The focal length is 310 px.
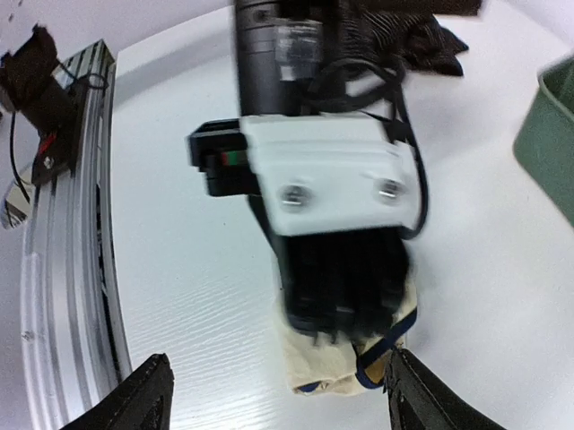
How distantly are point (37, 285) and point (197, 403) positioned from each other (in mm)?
192

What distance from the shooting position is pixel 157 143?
0.983 ft

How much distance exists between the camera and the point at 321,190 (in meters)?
0.083

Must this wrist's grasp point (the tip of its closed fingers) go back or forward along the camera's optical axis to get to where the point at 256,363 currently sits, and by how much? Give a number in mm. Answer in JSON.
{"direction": "forward", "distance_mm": 93}

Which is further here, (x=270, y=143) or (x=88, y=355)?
(x=88, y=355)

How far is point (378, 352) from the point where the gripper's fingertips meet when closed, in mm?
87

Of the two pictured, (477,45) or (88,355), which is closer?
(88,355)

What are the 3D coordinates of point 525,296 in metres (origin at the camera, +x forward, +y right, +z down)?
(0.172, 0.179, 0.060)

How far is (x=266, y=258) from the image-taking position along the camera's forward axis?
0.725 feet

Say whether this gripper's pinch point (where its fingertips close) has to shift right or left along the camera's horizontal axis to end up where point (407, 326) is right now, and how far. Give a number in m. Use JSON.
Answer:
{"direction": "right", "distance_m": 0.075}

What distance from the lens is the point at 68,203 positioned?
10.55 inches

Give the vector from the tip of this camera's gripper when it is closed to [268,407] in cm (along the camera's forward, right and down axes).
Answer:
(7.8, -0.7, 7.0)

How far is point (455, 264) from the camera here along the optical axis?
0.638 feet

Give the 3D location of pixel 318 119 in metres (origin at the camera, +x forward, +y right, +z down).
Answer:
(0.105, 0.014, -0.034)

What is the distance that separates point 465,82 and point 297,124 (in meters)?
0.290

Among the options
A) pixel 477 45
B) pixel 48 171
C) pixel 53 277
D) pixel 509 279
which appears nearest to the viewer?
pixel 509 279

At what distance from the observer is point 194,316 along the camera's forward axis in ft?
0.681

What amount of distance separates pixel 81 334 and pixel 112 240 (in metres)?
0.090

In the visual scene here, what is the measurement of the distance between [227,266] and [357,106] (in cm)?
14.5

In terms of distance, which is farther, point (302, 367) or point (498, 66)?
point (498, 66)

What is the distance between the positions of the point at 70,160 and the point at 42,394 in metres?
0.243

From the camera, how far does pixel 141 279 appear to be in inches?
9.00

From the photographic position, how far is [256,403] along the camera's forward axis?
0.173 metres

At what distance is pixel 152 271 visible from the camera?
23.0cm

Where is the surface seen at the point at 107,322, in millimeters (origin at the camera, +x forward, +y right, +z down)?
(213, -140, 87)

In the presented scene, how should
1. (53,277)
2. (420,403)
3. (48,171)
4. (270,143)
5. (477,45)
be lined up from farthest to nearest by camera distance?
(477,45)
(48,171)
(53,277)
(270,143)
(420,403)

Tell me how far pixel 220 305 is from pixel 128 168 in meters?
0.179
